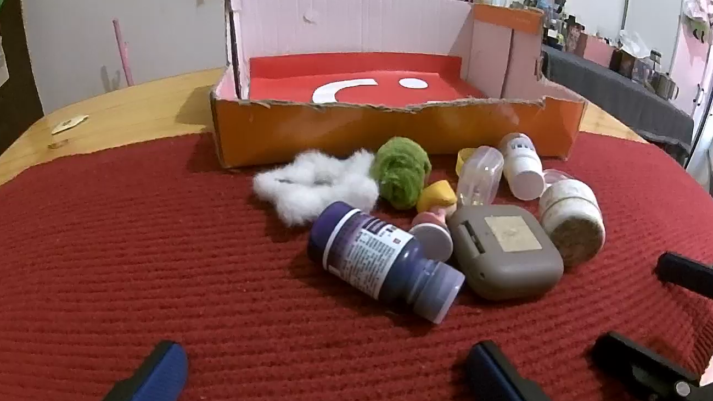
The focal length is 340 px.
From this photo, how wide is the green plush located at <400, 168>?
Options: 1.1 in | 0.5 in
1.1 in
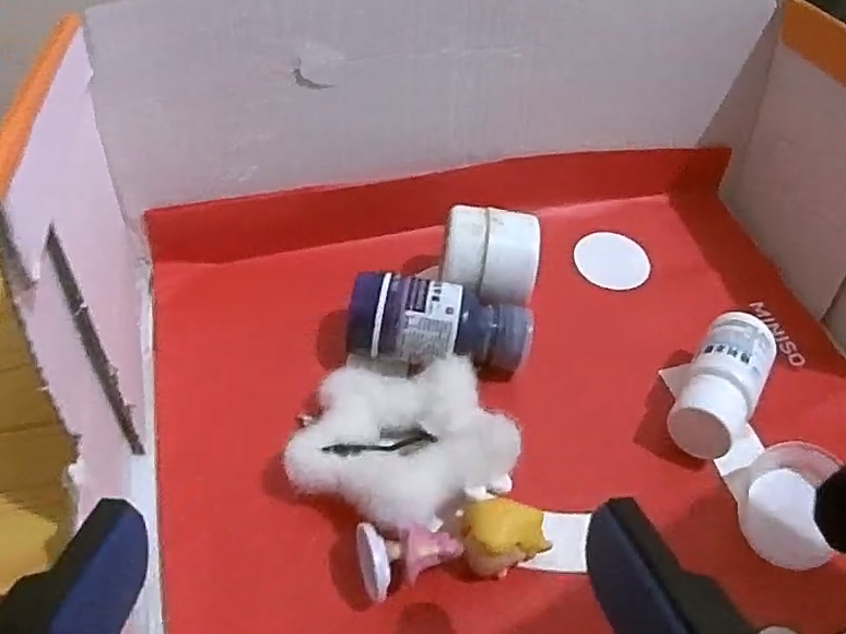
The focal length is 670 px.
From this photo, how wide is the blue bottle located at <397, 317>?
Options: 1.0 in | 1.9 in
1.0 in
